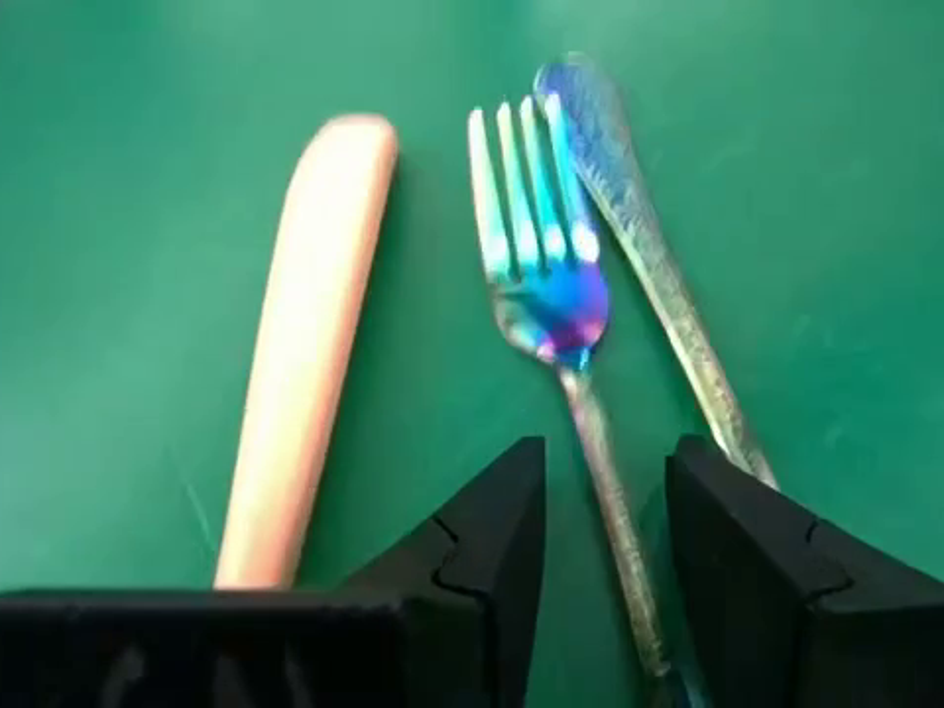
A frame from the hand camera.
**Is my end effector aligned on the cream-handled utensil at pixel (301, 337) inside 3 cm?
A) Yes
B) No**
B)

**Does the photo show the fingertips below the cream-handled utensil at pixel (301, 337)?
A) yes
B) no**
A)

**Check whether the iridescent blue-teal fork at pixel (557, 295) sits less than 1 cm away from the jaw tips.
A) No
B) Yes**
A)

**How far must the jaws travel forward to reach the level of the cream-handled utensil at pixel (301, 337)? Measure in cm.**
0.7 cm

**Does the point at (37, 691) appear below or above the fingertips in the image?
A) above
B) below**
B)

